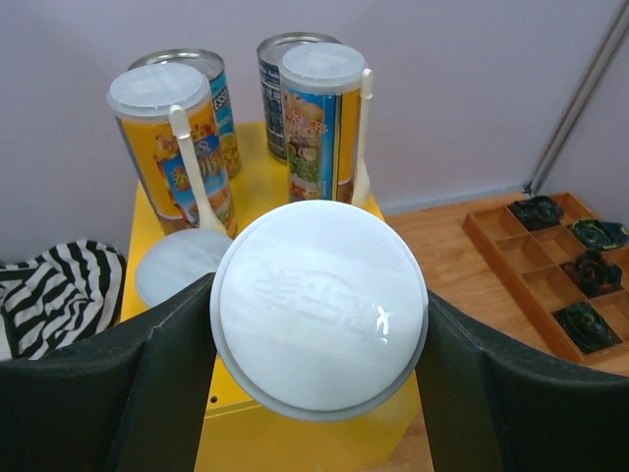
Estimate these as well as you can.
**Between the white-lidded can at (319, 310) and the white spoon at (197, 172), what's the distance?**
About 19.9 cm.

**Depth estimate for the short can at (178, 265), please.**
About 24.6 cm.

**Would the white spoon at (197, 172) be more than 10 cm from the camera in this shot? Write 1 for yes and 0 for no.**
1

